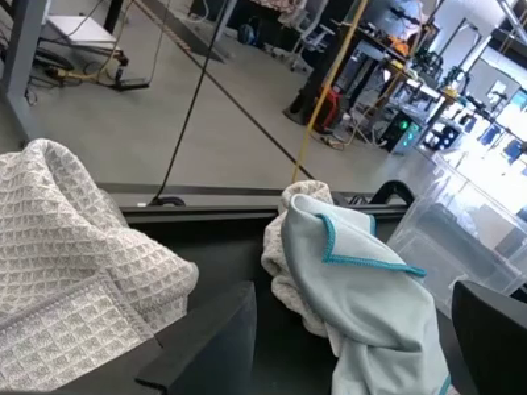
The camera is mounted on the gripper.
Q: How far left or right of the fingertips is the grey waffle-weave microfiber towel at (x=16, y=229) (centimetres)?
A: Left: 16.6 centimetres
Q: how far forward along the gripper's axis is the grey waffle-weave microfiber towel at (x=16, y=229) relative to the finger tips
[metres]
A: About 0.111 metres
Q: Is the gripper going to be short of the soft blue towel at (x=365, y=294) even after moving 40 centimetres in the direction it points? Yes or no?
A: No
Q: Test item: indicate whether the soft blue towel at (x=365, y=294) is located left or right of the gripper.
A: Right
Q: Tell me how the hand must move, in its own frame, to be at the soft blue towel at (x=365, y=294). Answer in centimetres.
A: Right: 3.0 centimetres, then down: 10.7 centimetres, then forward: 21.0 centimetres
